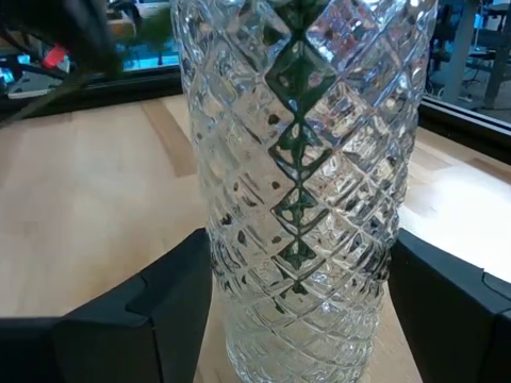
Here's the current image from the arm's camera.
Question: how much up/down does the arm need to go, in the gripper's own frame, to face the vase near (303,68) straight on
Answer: up by 54 mm

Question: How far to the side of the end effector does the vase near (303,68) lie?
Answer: left by 5 mm

